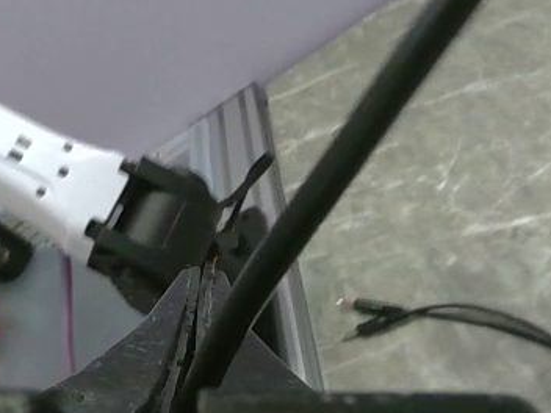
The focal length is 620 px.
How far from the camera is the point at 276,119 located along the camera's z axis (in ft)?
2.04

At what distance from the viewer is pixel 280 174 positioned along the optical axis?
56.3cm

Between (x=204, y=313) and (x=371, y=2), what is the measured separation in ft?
1.91

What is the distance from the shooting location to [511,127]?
44.0cm

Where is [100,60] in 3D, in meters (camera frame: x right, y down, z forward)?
(-0.186, -0.155, 0.639)

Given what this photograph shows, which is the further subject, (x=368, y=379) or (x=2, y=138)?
(x=368, y=379)

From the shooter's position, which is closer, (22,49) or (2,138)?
(2,138)

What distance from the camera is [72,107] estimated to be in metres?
0.67

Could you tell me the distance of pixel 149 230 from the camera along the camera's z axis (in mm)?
374

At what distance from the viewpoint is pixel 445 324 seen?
37.9 cm

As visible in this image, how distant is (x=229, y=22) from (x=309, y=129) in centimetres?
15.0

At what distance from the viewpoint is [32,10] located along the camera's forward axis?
1.941ft

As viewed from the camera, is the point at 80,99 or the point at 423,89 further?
the point at 80,99

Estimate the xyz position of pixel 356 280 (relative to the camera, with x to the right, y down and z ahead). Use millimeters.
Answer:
(56, 52, 439)

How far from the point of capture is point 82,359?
567 mm

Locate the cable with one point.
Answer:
(399,72)

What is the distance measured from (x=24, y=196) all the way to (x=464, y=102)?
1.071ft

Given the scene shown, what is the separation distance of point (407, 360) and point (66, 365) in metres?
0.35
